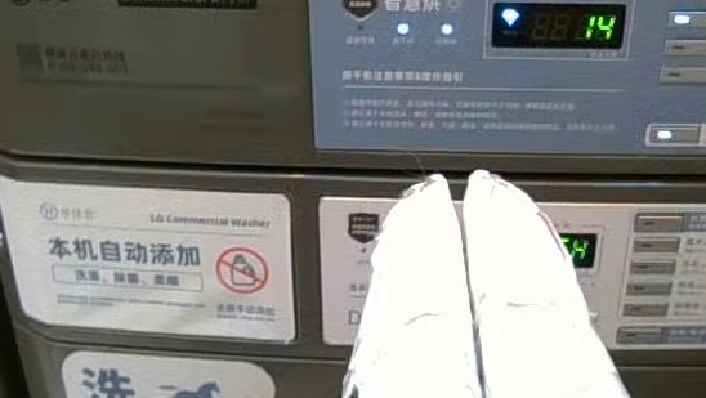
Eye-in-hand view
Query: How far off is the spot at pixel (121,159) from whoever took this picture in inches?
Result: Roughly 19.6 inches.
Query: Estimate the distance that separates the spot at pixel (159,341) and the spot at pixel (705,204). In inches, please.
Result: Roughly 13.7 inches.
Query: what depth is the spot at pixel (705,204) at
In inches, please.
Result: Roughly 18.6 inches.
Query: Of the spot at pixel (316,70) and the spot at pixel (286,323), which lies nearer to the camera?
Result: The spot at pixel (316,70).
Query: How far is the spot at pixel (286,323) from the spot at pixel (121,159) in inches?
Result: Roughly 5.5 inches.
Query: the spot at pixel (365,233) further than 45 inches from cam
True or false?
Result: False.
Query: What depth does the camera see the spot at pixel (159,341) at in inches?
Result: Roughly 21.5 inches.
